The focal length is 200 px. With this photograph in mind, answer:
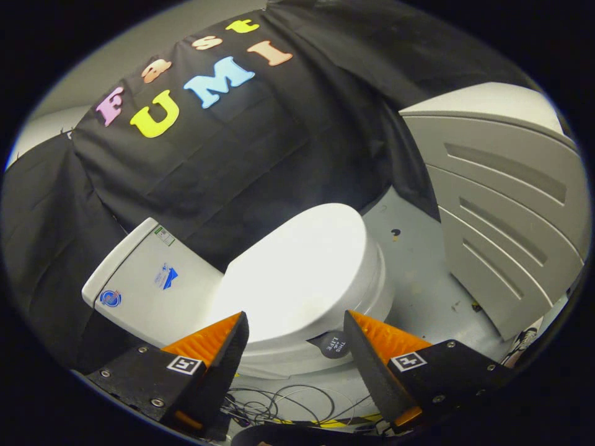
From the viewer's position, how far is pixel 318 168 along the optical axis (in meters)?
1.08

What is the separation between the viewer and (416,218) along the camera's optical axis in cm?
81.2

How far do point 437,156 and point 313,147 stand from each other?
84.2 centimetres

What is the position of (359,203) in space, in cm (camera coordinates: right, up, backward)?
(37.5, 13.9, -119.5)

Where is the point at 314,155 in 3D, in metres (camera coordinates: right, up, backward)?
(0.092, 0.421, -1.050)

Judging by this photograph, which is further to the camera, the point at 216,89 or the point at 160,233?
the point at 216,89

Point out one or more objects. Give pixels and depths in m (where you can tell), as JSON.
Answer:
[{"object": "large grey ribbed panel", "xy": [503, 216]}, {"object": "small round dark tag", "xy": [334, 345]}, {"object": "white tank", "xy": [150, 285], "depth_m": 0.344}]

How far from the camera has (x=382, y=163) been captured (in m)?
1.12

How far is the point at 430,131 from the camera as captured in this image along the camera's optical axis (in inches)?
9.68

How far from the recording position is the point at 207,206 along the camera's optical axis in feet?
3.50

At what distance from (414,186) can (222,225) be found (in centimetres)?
109.4

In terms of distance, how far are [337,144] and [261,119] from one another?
44.3cm

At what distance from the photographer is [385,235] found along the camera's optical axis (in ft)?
2.82

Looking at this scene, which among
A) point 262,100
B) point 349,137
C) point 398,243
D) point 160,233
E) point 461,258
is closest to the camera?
point 461,258

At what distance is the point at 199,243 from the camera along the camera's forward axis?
1.13 metres

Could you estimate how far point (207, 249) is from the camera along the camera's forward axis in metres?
1.15

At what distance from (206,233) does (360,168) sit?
1.01 metres

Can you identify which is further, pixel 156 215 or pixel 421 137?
pixel 156 215
